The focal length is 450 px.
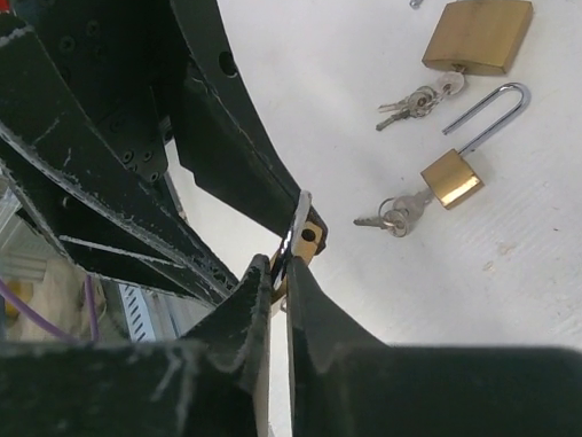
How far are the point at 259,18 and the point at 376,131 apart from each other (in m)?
0.213

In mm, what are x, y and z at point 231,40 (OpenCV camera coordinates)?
(-64, -193, 478)

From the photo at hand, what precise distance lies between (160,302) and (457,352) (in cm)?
43.5

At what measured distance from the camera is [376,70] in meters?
0.344

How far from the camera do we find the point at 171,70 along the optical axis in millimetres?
158

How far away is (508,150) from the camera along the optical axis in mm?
266

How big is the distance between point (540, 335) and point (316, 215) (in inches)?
5.73

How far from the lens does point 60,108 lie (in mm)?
115

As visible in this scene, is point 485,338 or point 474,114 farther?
point 474,114

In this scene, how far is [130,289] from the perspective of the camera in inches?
18.92

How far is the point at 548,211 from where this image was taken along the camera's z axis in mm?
245

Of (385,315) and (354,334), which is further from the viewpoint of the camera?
(385,315)

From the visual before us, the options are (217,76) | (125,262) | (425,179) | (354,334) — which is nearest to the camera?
(354,334)

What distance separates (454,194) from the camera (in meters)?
0.268

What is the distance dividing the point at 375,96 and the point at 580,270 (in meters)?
0.182

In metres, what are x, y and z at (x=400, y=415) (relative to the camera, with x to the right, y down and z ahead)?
(0.008, 0.014, 0.031)

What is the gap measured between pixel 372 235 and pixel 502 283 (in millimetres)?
89

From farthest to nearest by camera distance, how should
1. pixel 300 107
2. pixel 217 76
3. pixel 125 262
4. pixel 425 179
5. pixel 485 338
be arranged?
1. pixel 300 107
2. pixel 425 179
3. pixel 485 338
4. pixel 125 262
5. pixel 217 76

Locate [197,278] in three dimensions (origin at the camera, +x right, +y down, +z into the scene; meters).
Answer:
(-0.033, 0.021, 0.156)

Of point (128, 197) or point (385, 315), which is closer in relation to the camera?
point (128, 197)

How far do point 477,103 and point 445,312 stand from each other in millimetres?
132

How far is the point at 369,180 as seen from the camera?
32.3cm

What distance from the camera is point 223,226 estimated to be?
40.8 centimetres
